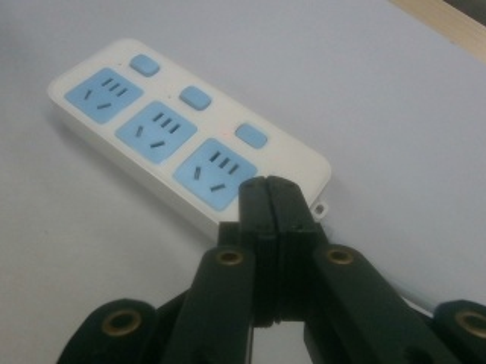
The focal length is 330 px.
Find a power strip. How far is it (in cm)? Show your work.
Pixel: (190, 143)
Edges: (158, 195), (222, 94)
Apparent size = √((222 - 158)² + (195 - 94)²) = 120 px
True size ≈ 7.3 cm
Depth = focal length · true size / apparent size = 330 · 7.3 / 120 = 20.1 cm
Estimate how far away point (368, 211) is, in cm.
20.7
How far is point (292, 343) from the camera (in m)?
0.17
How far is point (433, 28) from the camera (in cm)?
31.5
